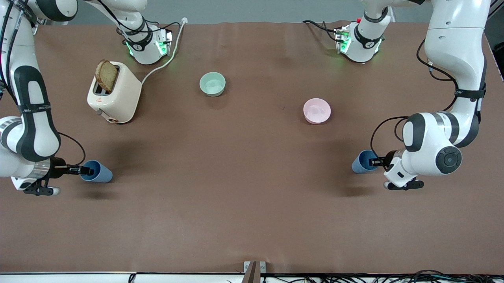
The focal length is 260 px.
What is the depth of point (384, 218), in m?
1.017
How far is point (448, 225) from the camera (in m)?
1.003
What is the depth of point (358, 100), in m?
1.210
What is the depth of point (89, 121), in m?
1.195
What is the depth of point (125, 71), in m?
1.099
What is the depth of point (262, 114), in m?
1.189
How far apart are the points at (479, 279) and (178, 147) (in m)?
1.245
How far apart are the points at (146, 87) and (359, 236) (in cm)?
114.8
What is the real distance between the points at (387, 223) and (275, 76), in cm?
79.5
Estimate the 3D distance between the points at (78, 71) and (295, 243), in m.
1.307
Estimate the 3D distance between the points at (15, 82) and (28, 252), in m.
0.722
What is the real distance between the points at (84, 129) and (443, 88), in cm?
168.3
